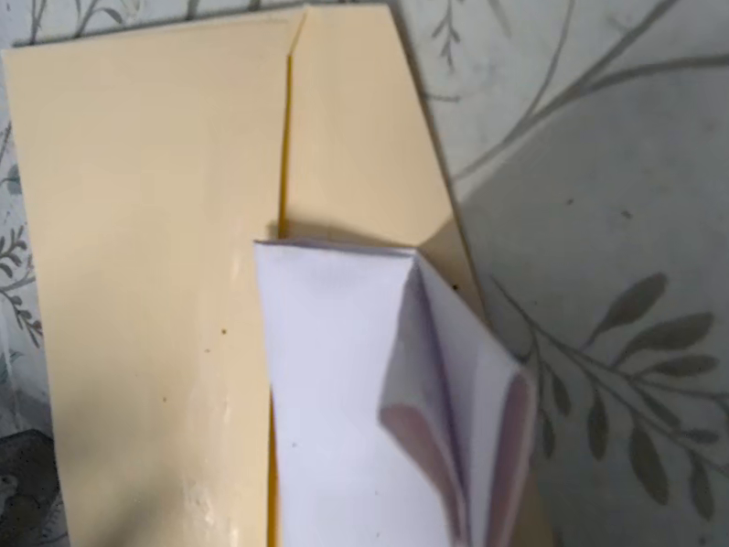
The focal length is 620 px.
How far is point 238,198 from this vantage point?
5.15 inches

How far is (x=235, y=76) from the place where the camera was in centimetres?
12.6

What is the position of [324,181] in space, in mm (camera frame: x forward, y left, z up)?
(115, 6, 15)

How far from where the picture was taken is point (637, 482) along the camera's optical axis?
0.276 ft

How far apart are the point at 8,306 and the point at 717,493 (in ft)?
0.68

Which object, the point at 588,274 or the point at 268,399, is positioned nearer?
the point at 588,274

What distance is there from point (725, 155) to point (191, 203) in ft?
0.35

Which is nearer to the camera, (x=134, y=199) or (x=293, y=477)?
(x=293, y=477)

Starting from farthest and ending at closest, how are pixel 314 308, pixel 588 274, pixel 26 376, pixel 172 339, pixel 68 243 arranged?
pixel 26 376 > pixel 68 243 > pixel 172 339 > pixel 314 308 > pixel 588 274

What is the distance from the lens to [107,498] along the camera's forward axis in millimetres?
189

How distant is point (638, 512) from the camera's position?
0.09m

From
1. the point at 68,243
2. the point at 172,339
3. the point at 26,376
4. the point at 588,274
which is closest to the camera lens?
the point at 588,274

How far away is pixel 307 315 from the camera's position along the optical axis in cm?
12.0

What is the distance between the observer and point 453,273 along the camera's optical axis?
99 mm

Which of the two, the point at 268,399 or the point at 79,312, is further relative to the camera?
the point at 79,312

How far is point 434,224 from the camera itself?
0.10m

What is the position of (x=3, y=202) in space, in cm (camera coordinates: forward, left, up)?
(20.2, 10.3, 1.9)

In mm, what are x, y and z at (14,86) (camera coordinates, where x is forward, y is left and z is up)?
(184, 91, 46)

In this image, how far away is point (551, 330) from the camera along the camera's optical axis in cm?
8.9

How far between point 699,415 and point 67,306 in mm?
166

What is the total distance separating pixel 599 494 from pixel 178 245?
103 millimetres

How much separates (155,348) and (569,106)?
117mm

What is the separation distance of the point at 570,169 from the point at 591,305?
18mm
